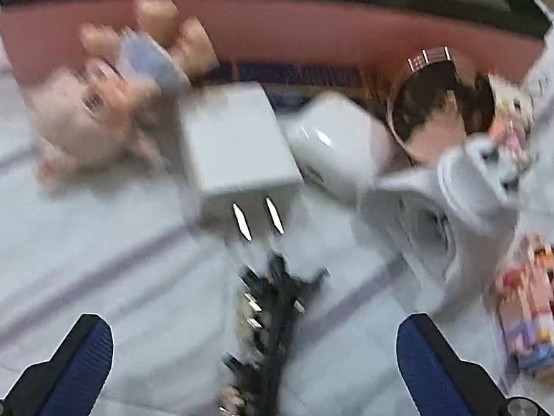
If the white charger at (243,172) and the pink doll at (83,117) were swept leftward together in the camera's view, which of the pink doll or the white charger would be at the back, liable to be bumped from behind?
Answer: the white charger
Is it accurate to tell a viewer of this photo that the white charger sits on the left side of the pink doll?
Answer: no
